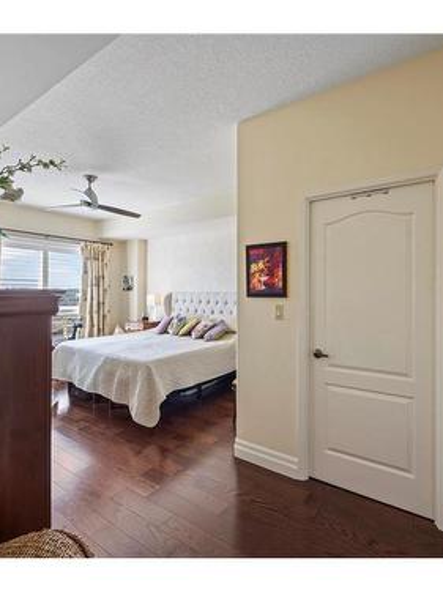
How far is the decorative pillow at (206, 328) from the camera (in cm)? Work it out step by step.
Edges: (192, 338), (212, 320)
Physical span ≈ 38.1 cm
Span in pixels = √((212 - 192)² + (338 - 320)²) = 27 px
Focal length ≈ 310 px
Depth = focal length · physical span / span in pixels = 310 · 38.1 / 27 = 437.4 cm
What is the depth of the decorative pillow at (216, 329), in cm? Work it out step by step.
Edges: (206, 341), (227, 323)
Physical span ≈ 38.9 cm
Span in pixels = √((227 - 206)² + (341 - 323)²) = 28 px
Depth = focal length · physical span / span in pixels = 310 · 38.9 / 28 = 430.7 cm
